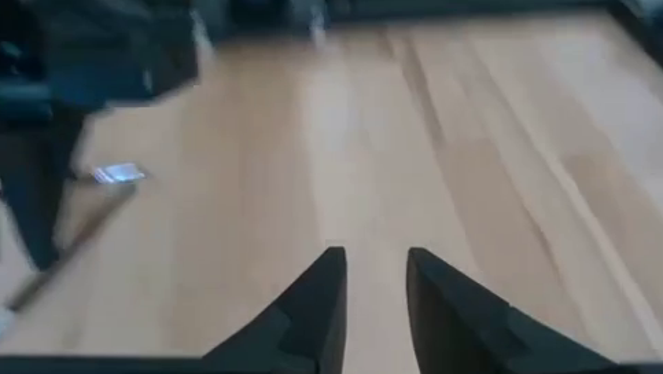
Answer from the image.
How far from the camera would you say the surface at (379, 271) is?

29 centimetres

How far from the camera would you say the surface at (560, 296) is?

28 centimetres

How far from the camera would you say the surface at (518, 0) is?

51 centimetres

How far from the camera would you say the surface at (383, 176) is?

34 centimetres

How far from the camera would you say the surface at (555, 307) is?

27 centimetres

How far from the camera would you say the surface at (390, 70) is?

43 centimetres

